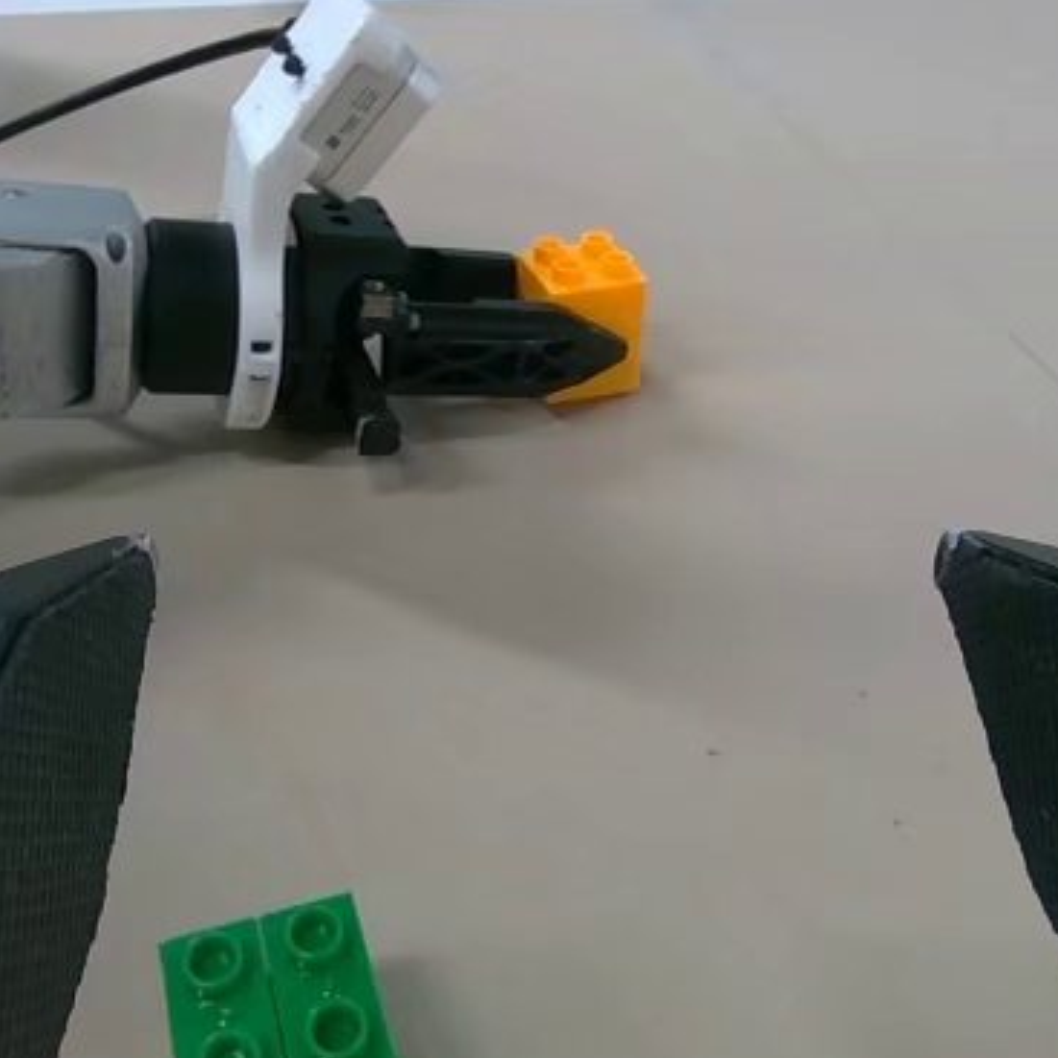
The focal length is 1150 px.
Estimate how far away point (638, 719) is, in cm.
24.8
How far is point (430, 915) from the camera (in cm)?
21.2
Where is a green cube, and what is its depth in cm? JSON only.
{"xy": [330, 1010], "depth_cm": 16.4}
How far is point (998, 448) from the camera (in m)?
0.328
